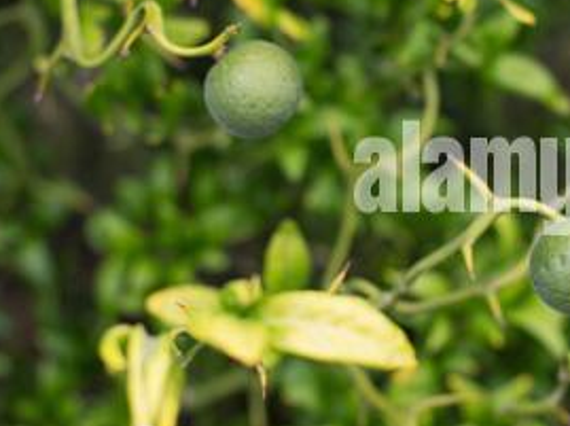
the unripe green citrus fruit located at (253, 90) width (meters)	0.037
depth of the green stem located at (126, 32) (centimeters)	73.6
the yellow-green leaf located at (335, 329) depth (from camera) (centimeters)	66.4
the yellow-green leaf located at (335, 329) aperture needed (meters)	0.024
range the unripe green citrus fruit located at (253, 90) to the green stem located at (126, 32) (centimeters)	6.6
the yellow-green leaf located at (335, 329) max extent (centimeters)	5.6
